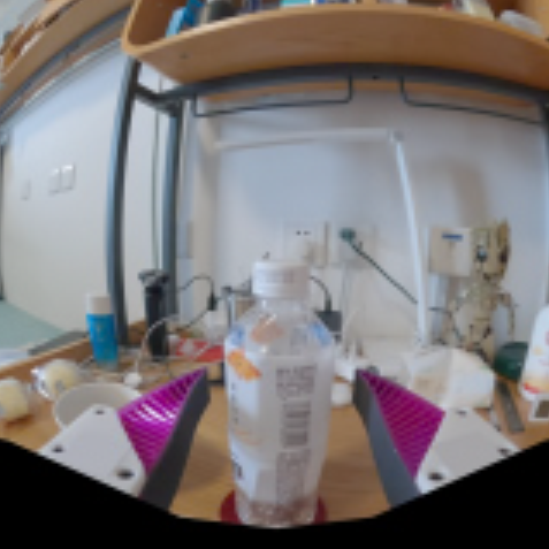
Operator: Of the two, the wooden shelf at (340, 36) and the blue container at (105, 333), which is closest to the camera?
Robot: the wooden shelf
Operator: For this image, is the plush toy at (481, 298) less than 600 mm away from the camera? (Y/N)
Robot: Y
Operator: Distance of pixel (70, 340) from the lens?
Robot: 698 mm
Operator: Distance, the plush toy at (481, 298) to the blue container at (105, 333)?
Robot: 563 mm
Operator: distance from camera to pixel (312, 239)?
Robot: 562 mm
Operator: 1300 mm: is pixel (322, 302) farther than that from the camera? (Y/N)
Robot: N
Operator: Which is closest to the camera between pixel (70, 94) and pixel (201, 264)?
Robot: pixel (201, 264)
